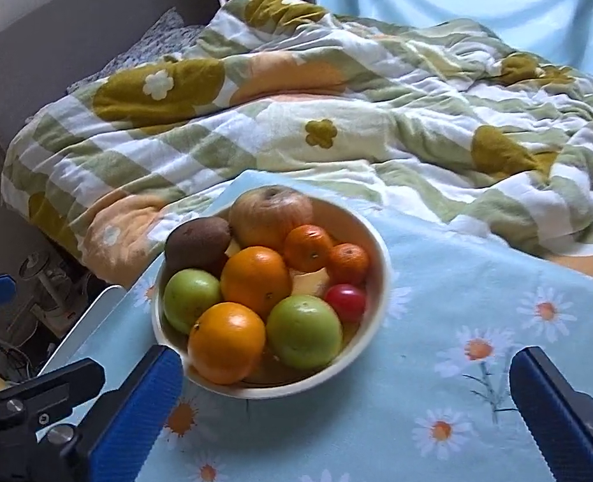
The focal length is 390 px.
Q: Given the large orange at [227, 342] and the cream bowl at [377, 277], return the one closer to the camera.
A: The large orange.
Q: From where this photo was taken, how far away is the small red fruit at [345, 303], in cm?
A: 29.1 cm.
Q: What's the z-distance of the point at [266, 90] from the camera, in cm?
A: 86.5 cm.
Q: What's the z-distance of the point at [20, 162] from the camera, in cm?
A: 83.7 cm.
